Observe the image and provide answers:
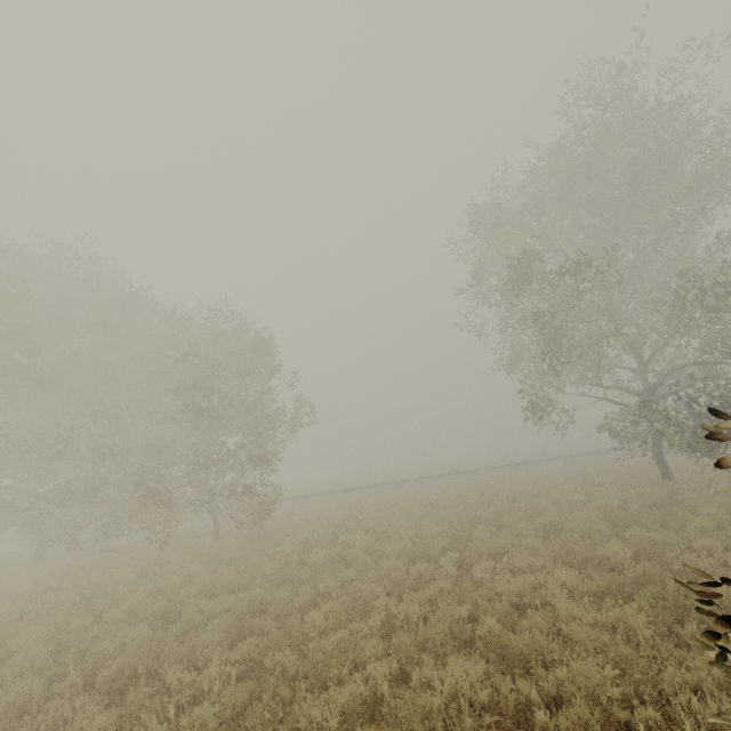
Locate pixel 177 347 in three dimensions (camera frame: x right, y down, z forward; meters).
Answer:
(-10.21, -0.96, 19.86)

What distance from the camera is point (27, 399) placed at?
1627 centimetres

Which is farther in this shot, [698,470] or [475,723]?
[698,470]

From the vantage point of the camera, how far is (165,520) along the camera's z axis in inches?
586

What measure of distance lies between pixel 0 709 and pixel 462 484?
87.3ft

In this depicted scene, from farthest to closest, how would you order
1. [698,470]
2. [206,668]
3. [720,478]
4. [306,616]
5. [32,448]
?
1. [698,470]
2. [32,448]
3. [720,478]
4. [306,616]
5. [206,668]

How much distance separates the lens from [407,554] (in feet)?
33.5

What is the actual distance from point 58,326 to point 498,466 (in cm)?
3224

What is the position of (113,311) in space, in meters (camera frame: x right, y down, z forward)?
(-12.82, -2.76, 18.61)

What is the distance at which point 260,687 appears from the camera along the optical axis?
5438 mm

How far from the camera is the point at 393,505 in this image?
21047 mm

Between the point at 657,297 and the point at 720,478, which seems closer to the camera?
the point at 720,478

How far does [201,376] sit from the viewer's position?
1777 centimetres

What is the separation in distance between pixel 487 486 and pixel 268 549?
1471 cm

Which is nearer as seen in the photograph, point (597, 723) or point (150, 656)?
point (597, 723)

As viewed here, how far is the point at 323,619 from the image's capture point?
7277 millimetres

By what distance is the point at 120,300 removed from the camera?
18.9 m

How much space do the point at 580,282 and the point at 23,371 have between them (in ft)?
69.9

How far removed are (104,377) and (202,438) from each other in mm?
5529

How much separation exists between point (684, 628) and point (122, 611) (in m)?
11.8

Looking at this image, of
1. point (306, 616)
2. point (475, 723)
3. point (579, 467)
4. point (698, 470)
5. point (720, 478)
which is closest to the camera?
point (475, 723)

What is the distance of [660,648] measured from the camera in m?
5.10
